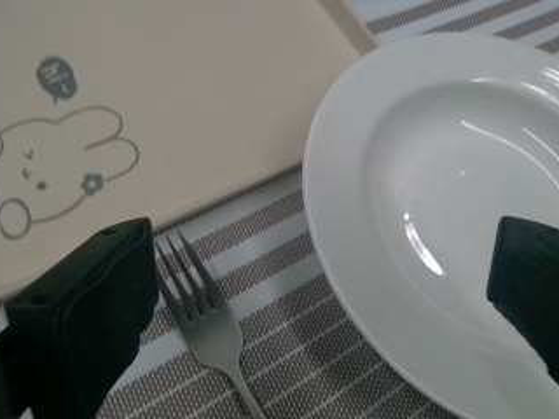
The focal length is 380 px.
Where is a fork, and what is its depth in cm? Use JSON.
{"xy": [203, 316], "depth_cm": 17.3}
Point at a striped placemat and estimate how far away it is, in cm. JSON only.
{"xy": [318, 376], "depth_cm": 17.2}
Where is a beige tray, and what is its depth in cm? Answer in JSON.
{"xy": [114, 110], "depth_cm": 21.2}
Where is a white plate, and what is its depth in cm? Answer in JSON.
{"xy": [469, 133], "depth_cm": 22.9}
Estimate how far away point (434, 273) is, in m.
0.19
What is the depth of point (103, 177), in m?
0.20
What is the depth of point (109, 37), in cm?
23.3
